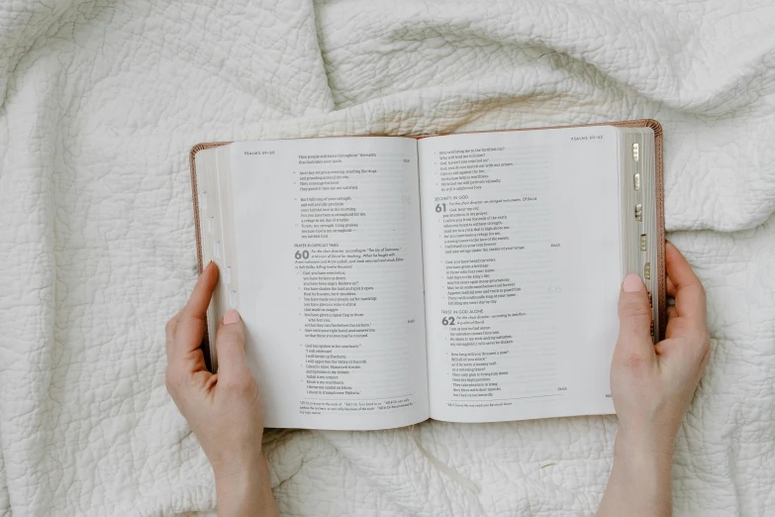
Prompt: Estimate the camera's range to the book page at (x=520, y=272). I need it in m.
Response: 0.621

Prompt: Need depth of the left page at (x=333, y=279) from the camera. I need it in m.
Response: 0.616

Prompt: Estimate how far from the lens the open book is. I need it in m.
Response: 0.626

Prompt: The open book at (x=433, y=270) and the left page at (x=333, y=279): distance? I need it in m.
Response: 0.075

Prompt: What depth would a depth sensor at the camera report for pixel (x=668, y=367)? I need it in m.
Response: 0.590

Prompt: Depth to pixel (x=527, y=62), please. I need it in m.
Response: 0.642

